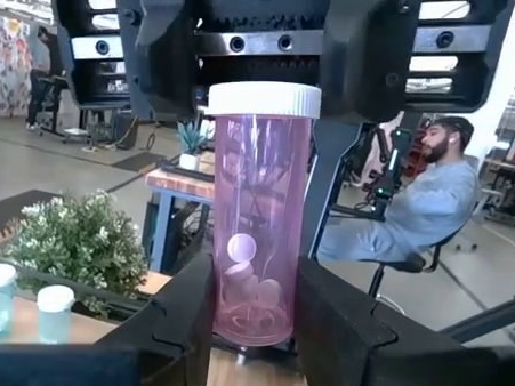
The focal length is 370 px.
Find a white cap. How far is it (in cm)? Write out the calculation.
Position in the image: (242, 97)
Opposite edges: (209, 97), (320, 100)
Span in the image = sqrt((320 - 209)^2 + (100 - 97)^2) = 111 px
Real span: about 2.7 cm
Distance = focal length * real span / span in the image = 370 * 2.7 / 111 = 9.0 cm
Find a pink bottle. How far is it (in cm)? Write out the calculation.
Position in the image: (265, 112)
Opposite edges: (236, 343), (266, 82)
Span in the image = sqrt((266 - 236)^2 + (343 - 82)^2) = 263 px
Real span: about 6.5 cm
Distance = focal length * real span / span in the image = 370 * 6.5 / 263 = 9.1 cm
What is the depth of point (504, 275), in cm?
365.8
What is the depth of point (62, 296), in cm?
29.7
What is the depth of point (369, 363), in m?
0.059
